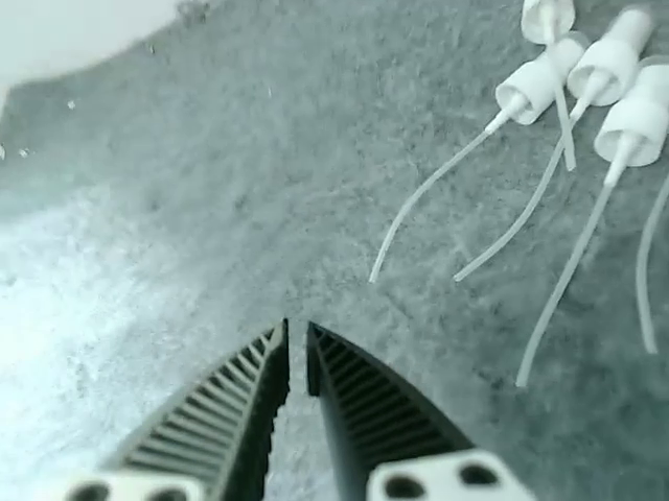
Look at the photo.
**Question:** How far away from the viewer does the spray tops @ (585, 84) sit?
(A) 20.1 cm
(B) 43.8 cm
**Answer:** A

**Question:** camera to the spot at (511, 128) distance pls
(A) 21.7 cm
(B) 39.1 cm
**Answer:** A

**Question:** From the camera, how far is the spot at (333, 342)?
(A) 17.2 cm
(B) 12.0 cm
**Answer:** B

**Question:** How far is the spot at (594, 367) from where the picture was taken?
(A) 9.8 cm
(B) 16.9 cm
(C) 29.0 cm
**Answer:** B

**Question:** Camera-to-spot at (630, 122) range?
(A) 11.5 cm
(B) 18.0 cm
**Answer:** B

**Question:** Say the depth of the spot at (187, 409).
(A) 17.6 cm
(B) 9.2 cm
**Answer:** B

**Question:** Which has the lower depth value, the spot at (185, 412) or the spot at (442, 275)?
(A) the spot at (442, 275)
(B) the spot at (185, 412)
**Answer:** B

